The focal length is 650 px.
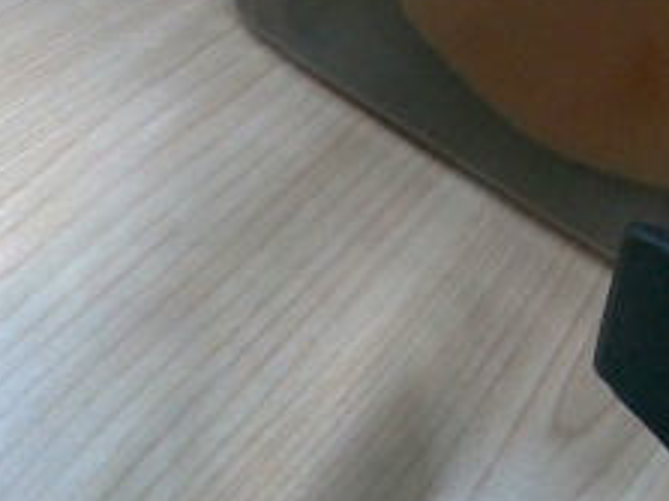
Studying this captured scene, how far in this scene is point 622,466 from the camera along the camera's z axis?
0.141 m

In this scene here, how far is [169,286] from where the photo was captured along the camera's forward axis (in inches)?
5.66

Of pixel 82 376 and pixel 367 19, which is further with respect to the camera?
pixel 367 19

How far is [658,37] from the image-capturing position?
12.6 centimetres

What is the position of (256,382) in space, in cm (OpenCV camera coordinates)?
(-1.7, 2.8, 13.7)

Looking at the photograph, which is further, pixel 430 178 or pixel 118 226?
pixel 430 178

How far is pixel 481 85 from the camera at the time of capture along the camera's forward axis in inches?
5.98

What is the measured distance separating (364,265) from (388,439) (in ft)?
0.129

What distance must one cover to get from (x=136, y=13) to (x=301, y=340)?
0.361ft

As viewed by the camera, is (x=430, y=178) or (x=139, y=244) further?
(x=430, y=178)

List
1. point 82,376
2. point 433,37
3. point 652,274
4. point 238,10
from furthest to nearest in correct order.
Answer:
1. point 238,10
2. point 433,37
3. point 82,376
4. point 652,274

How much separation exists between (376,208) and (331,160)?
0.017 meters

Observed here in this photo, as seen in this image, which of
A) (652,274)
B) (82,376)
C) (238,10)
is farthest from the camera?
(238,10)

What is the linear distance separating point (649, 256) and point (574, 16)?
0.064m

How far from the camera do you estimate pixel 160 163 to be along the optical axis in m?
0.159

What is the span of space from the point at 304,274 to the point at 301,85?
58 millimetres

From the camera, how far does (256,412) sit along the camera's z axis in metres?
0.134

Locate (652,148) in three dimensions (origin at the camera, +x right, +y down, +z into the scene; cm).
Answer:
(5.7, -1.9, 12.8)

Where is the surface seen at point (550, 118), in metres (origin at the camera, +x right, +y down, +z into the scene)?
(0.046, -0.029, 0.148)

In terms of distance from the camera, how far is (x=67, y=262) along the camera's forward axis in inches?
5.60

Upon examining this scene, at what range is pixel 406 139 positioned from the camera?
0.571 feet

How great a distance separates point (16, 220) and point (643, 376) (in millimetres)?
129

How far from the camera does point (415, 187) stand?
6.57 inches
